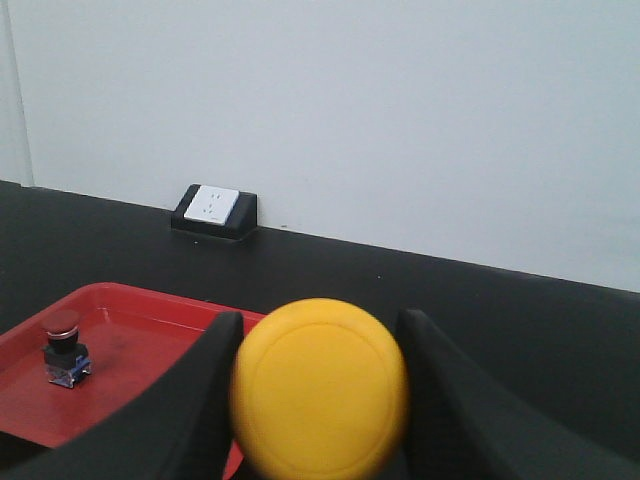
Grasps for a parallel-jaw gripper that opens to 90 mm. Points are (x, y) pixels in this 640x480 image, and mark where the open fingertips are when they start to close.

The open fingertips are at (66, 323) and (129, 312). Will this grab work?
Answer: No

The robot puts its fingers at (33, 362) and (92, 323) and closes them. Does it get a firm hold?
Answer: Yes

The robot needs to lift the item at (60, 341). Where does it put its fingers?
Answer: [[34, 348], [92, 336]]

